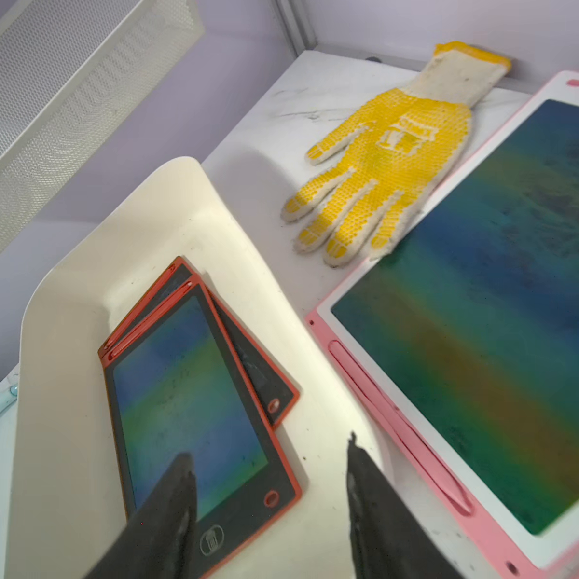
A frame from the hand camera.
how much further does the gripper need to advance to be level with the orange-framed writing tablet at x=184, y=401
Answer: 152 millimeters
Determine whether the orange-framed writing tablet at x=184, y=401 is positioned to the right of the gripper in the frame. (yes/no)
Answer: no
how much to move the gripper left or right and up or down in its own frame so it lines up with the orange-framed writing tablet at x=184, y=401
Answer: 74 millimeters to the left / 129 millimeters down
